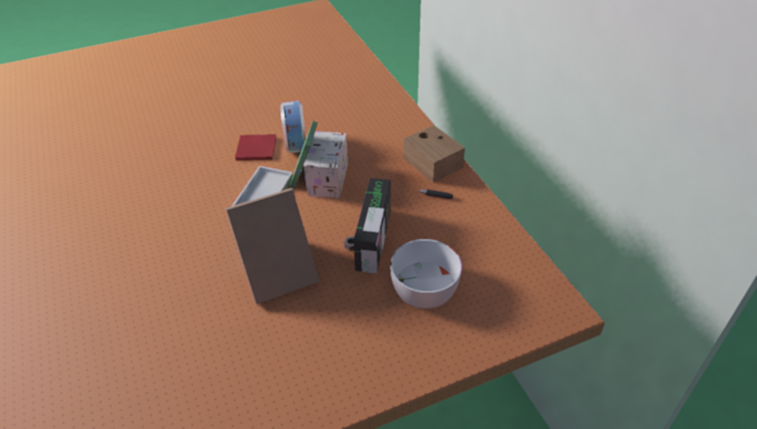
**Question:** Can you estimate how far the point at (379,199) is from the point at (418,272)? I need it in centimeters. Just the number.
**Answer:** 12

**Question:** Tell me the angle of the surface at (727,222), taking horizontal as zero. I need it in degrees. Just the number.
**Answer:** 90

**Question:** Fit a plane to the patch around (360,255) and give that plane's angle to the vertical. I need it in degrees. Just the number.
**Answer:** 0

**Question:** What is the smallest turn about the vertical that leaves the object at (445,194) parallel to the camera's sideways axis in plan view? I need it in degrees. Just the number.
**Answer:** 16

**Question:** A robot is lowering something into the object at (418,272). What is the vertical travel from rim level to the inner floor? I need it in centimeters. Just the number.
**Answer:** 4

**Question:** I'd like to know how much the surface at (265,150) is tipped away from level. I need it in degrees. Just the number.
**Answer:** 0

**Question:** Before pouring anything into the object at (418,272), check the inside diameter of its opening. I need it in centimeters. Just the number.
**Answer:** 9

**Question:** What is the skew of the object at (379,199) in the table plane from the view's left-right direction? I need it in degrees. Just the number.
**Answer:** 81

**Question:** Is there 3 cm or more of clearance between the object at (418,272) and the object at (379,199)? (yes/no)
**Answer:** No.

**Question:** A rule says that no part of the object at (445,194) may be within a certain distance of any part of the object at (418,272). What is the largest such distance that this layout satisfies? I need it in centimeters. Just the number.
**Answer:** 13

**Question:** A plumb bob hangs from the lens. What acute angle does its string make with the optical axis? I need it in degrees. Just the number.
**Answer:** 46

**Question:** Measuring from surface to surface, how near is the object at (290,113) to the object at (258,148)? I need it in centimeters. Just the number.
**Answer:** 2

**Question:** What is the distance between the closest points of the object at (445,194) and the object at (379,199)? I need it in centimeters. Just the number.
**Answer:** 6

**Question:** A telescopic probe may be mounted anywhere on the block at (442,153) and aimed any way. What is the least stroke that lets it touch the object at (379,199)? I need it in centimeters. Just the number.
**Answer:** 9

